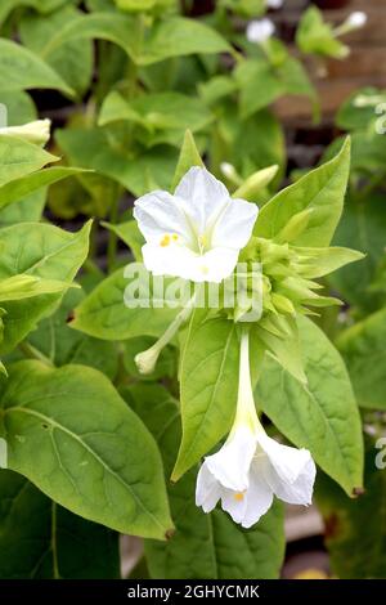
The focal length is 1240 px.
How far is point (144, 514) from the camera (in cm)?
30.5
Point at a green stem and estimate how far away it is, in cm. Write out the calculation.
Location: (112, 236)
Endpoints: (110, 272), (115, 196)
Apparent span = sqrt((115 - 110)^2 + (272 - 196)^2) = 76 px
True span: about 2.7 cm
Distance = focal length * true span / apparent span = 1240 * 2.7 / 76 = 44.1 cm
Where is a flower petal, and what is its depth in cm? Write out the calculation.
Location: (189, 263)
Endpoints: (143, 258), (233, 267)
Apparent span = sqrt((233 - 143)^2 + (267 - 258)^2) = 90 px
True span: about 2.0 cm
Distance = focal length * true span / apparent span = 1240 * 2.0 / 90 = 27.6 cm
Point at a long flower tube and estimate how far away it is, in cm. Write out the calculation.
Location: (252, 462)
Endpoints: (245, 328), (255, 521)
Apparent span = sqrt((255 - 245)^2 + (521 - 328)^2) = 193 px
True span: about 4.3 cm
Distance = focal length * true span / apparent span = 1240 * 4.3 / 193 = 27.6 cm
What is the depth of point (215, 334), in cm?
29.0
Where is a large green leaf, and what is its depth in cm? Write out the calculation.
Location: (197, 527)
Endpoints: (130, 388), (238, 578)
Apparent span = sqrt((238 - 130)^2 + (578 - 388)^2) = 219 px
True span: about 6.2 cm
Distance = focal length * true span / apparent span = 1240 * 6.2 / 219 = 35.1 cm
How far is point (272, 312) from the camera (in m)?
0.286
